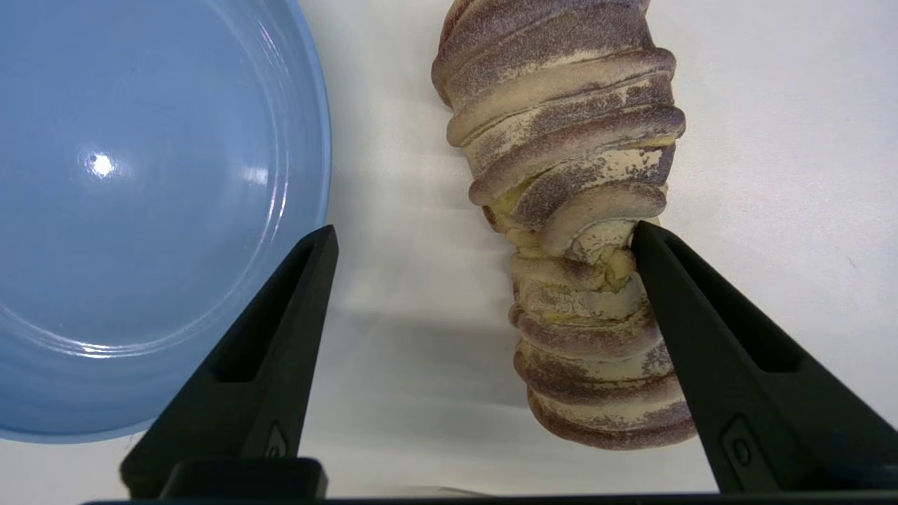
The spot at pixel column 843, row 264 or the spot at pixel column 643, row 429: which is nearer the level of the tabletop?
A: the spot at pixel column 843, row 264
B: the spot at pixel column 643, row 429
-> A: the spot at pixel column 843, row 264
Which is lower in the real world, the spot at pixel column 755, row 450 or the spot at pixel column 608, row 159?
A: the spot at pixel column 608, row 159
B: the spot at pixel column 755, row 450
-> A: the spot at pixel column 608, row 159
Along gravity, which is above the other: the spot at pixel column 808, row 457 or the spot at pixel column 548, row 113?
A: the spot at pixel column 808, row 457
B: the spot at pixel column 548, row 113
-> A: the spot at pixel column 808, row 457
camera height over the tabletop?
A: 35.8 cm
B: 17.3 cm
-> B: 17.3 cm
